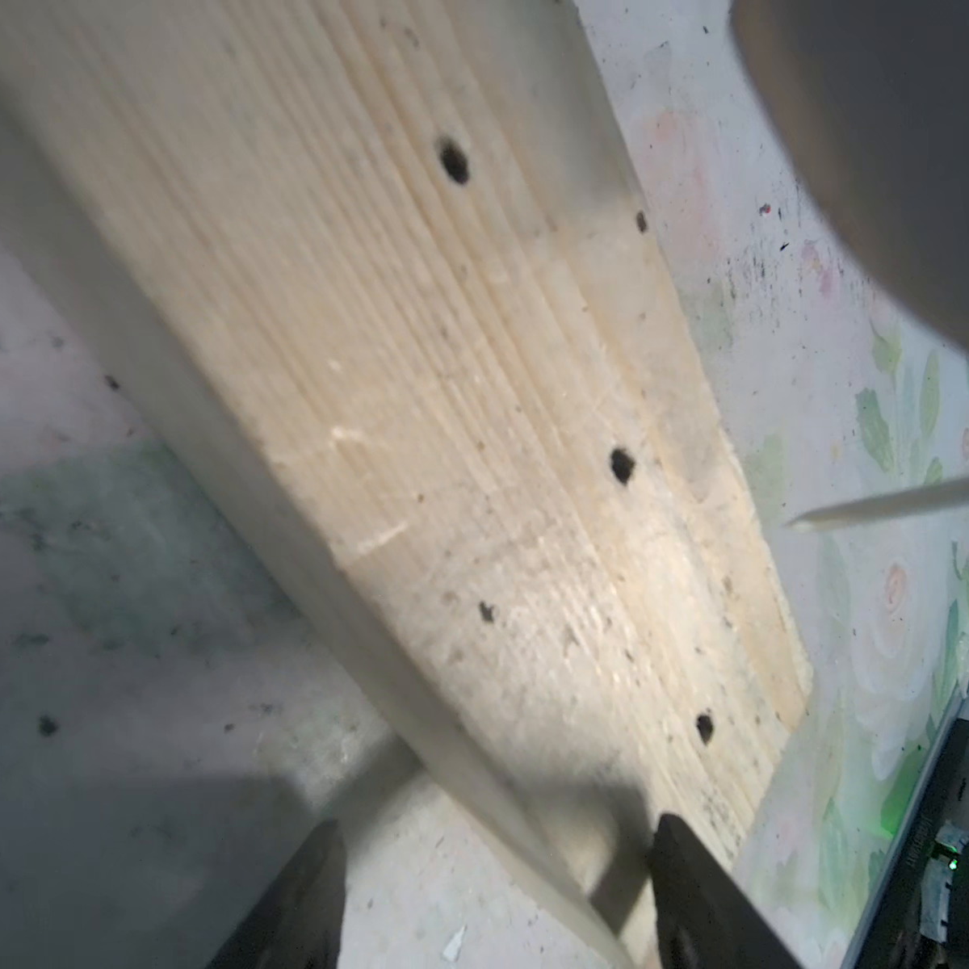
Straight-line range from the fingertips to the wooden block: 9 centimetres.
